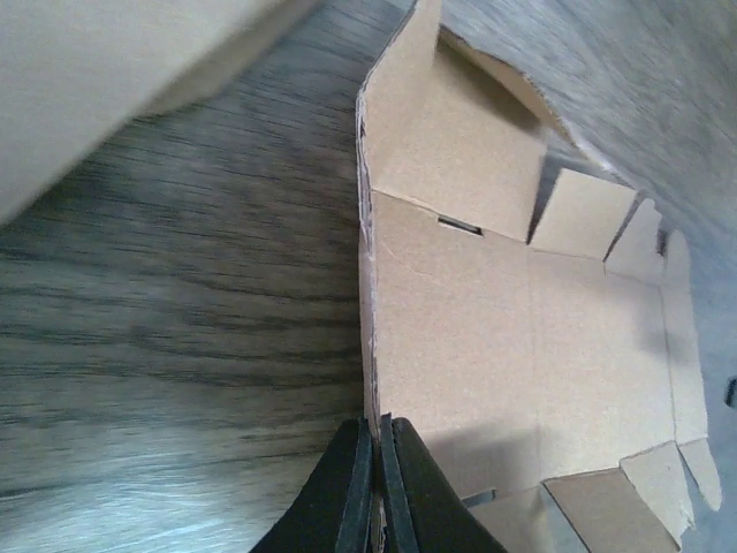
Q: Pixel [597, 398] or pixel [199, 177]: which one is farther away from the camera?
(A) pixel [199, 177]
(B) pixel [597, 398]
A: B
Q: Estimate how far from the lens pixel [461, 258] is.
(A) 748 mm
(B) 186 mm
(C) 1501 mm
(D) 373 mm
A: B
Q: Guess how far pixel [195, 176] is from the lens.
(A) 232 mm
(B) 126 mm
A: B
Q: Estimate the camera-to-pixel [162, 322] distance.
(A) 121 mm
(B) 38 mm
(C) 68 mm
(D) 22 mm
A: A
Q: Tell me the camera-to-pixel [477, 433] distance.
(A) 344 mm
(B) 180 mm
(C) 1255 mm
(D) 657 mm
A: B
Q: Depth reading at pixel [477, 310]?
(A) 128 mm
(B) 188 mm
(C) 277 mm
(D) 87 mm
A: B
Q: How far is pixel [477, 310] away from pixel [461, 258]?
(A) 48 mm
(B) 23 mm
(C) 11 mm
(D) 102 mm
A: B
